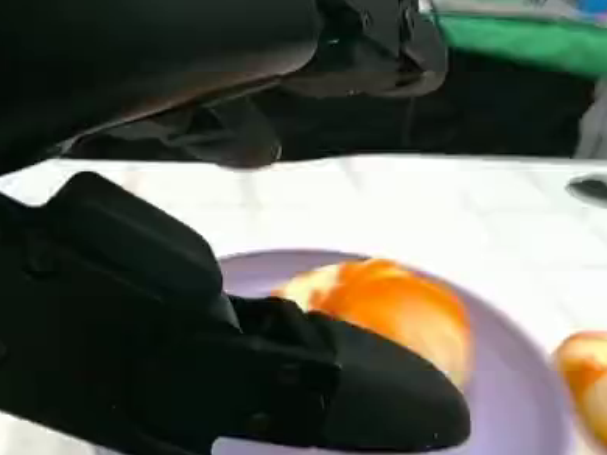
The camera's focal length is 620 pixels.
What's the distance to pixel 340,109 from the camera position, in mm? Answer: Maybe 832 mm.
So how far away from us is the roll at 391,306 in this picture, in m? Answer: Somewhere near 0.266 m.
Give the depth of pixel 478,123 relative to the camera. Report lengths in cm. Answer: Roughly 87.4 cm.
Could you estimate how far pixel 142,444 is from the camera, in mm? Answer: The camera is 92 mm from pixel 142,444.
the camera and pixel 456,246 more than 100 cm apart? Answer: no
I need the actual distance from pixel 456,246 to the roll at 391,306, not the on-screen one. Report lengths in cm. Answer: About 18.1 cm apart.
